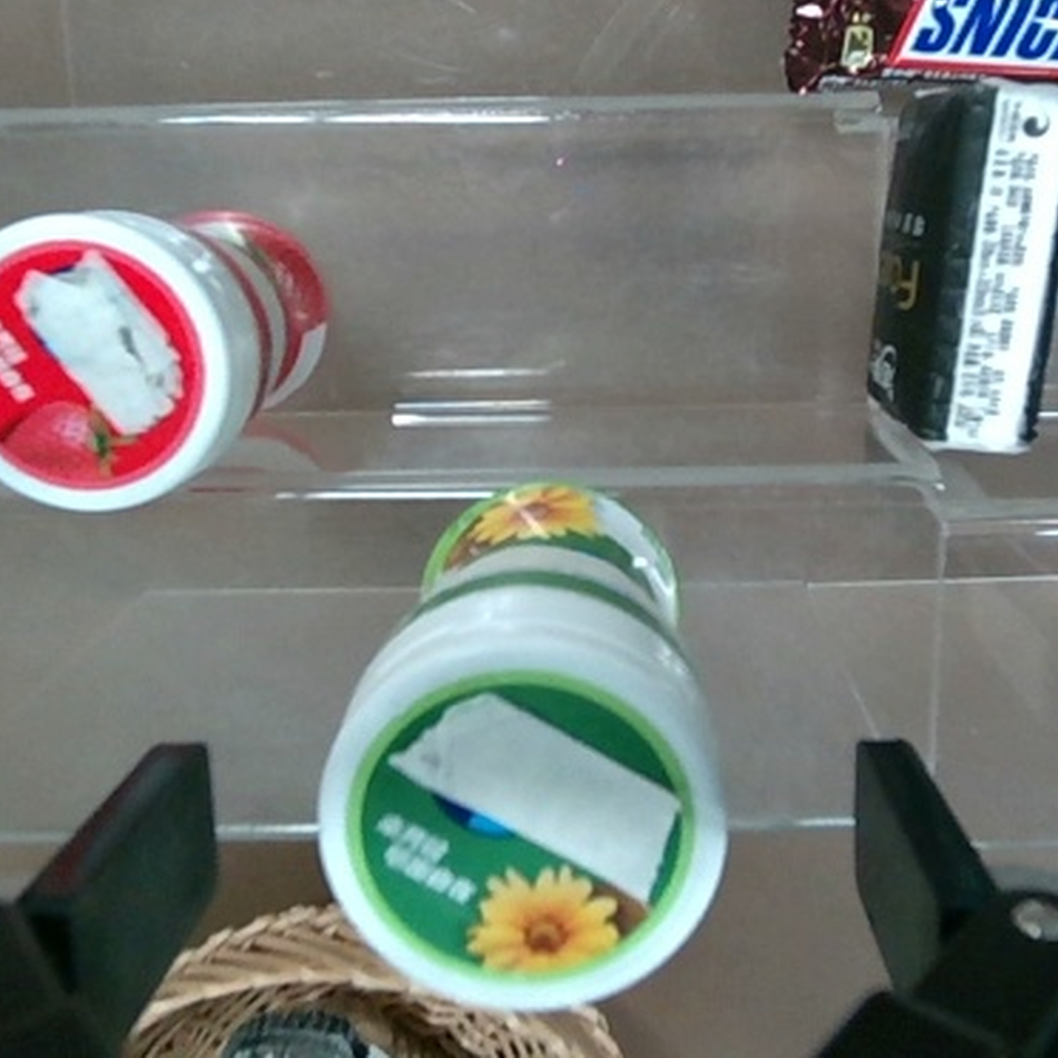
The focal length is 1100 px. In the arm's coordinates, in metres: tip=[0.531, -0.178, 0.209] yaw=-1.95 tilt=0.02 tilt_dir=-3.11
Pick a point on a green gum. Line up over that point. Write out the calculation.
Green gum: at (530, 786)
Where the gripper would land: (539, 753)
Error right in the image: about 0.000 m
Error up in the image: about 0.002 m
Image right, in the arm's axes = (cos(yaw), sin(yaw)) = (cos(-1.95), sin(-1.95)) = (-0.370, -0.929)
Image up, in the arm's axes = (-sin(yaw), cos(yaw)) = (0.929, -0.370)
Move = error right * image right + error up * image up = 0.000 * (-0.370, -0.929) + 0.002 * (0.929, -0.370) = (0.002, -0.001) m
Target = tip + move = (0.531, -0.178) + (0.002, -0.001) = (0.533, -0.179) m
Distance to move = sqrt(0.002^2 + (-0.001)^2) = 0.002 m
Lined up already (within 0.02 m)? 0.002 < 0.02, so yes
